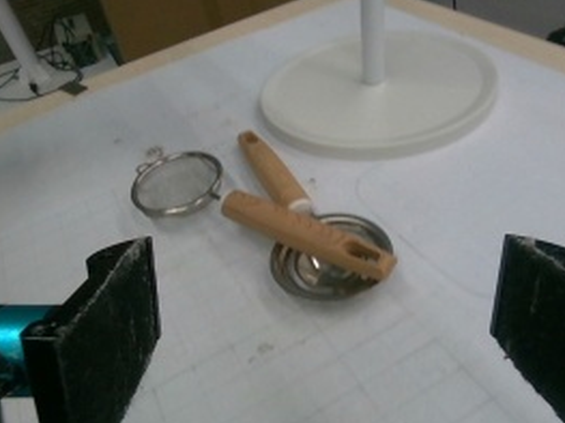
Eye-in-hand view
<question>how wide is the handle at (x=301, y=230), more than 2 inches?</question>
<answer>No</answer>
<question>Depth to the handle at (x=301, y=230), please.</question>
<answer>I'd estimate 10.8 inches.</answer>
